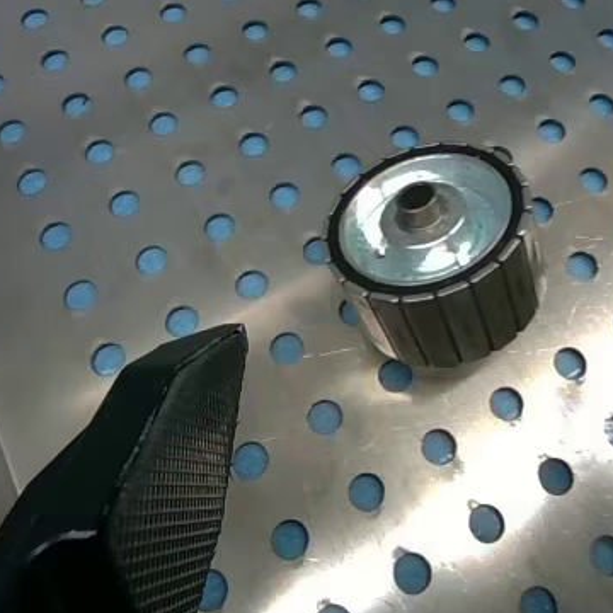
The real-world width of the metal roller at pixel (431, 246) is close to 34 millimeters.
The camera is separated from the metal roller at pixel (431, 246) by 115 millimeters.
